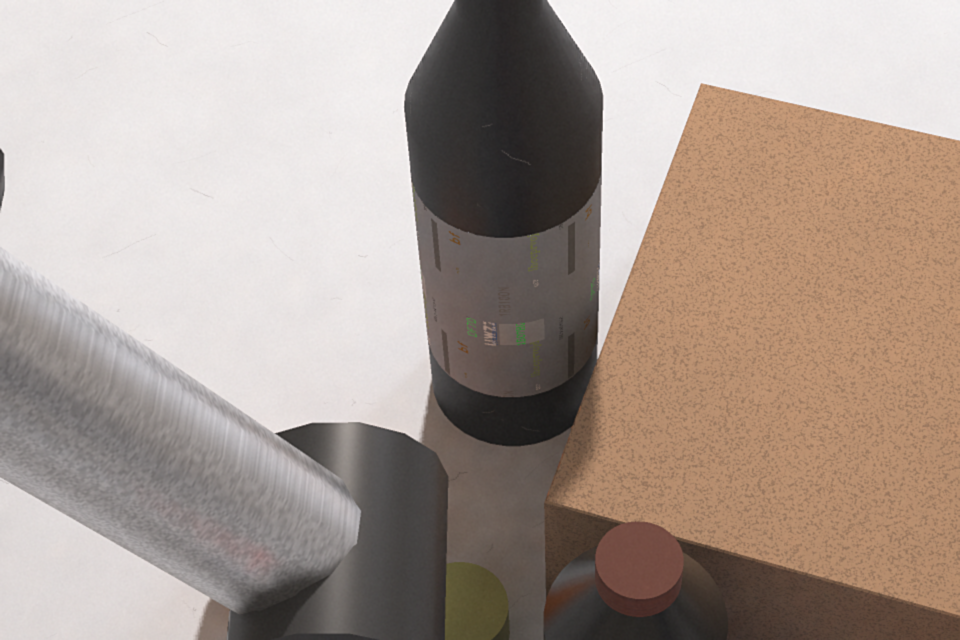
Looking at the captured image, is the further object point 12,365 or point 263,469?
point 263,469

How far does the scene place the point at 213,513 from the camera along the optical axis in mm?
515

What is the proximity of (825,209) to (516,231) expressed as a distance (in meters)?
0.164

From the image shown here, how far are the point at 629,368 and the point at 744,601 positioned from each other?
0.104 metres

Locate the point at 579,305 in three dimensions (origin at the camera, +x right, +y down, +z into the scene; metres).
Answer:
(0.041, -0.006, 0.775)

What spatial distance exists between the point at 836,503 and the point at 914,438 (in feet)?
0.146

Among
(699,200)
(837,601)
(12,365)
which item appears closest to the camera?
(12,365)

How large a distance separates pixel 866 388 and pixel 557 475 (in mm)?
131

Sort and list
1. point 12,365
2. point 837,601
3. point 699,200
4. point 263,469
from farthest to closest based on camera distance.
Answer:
point 699,200 > point 837,601 > point 263,469 > point 12,365

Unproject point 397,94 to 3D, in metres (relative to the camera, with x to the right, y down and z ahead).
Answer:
(-0.043, -0.117, 0.968)

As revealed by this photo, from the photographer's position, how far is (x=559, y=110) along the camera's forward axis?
0.683 m

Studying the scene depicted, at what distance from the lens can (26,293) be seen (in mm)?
470

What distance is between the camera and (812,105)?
0.953m

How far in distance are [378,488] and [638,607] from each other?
0.383 feet

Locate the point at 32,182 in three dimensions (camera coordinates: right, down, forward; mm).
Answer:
(-225, -69, 942)

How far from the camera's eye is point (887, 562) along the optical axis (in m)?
0.706

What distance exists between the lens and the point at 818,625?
0.732m

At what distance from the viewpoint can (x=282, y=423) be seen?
0.851 metres

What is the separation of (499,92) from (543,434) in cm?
21.2

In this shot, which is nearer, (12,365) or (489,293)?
(12,365)

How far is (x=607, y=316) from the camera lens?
0.880 metres

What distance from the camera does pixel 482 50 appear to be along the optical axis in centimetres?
66.5

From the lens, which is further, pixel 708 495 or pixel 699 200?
pixel 699 200
